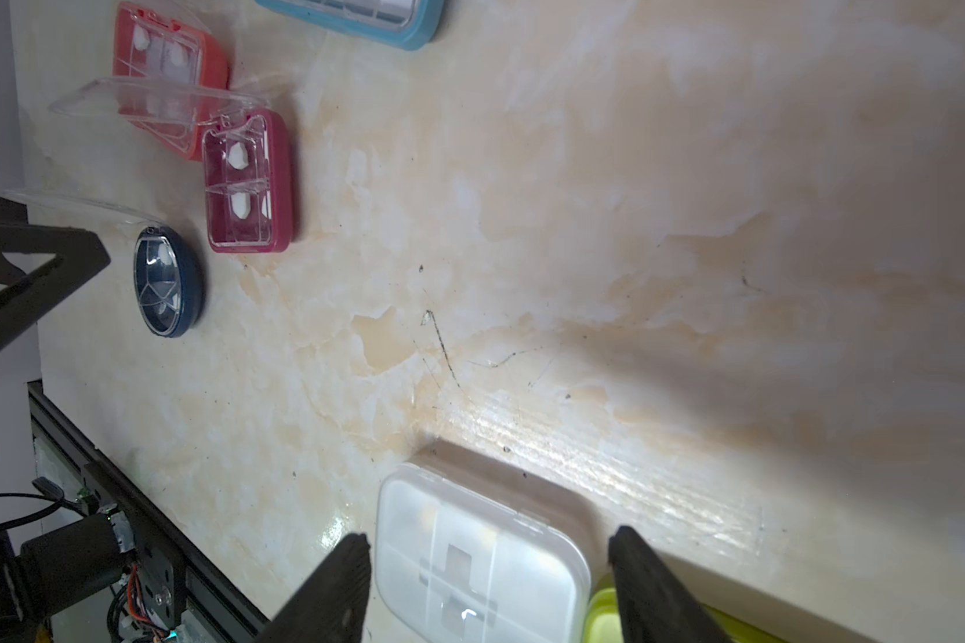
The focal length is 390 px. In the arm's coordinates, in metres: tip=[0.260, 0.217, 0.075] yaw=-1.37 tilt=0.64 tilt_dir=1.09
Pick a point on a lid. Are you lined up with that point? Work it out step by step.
Lid: at (481, 578)
Going straight down, the gripper lands at: (580, 463)
Offset right in the image: about -0.035 m
Offset up in the image: about -0.046 m
Image right, in the arm's axes = (cos(yaw), sin(yaw)) = (cos(-1.37), sin(-1.37)) = (0.199, -0.980)
Image up, in the arm's axes = (-sin(yaw), cos(yaw)) = (0.980, 0.199)
Move = offset right * image right + offset up * image up = -0.035 * (0.199, -0.980) + (-0.046) * (0.980, 0.199) = (-0.052, 0.025) m
New position = tip + move = (0.260, 0.217) + (-0.052, 0.025) = (0.208, 0.242) m
Distance to move = sqrt((-0.052)^2 + 0.025^2) = 0.058 m
Lined up (within 0.02 m)? 0.058 >= 0.02, so no
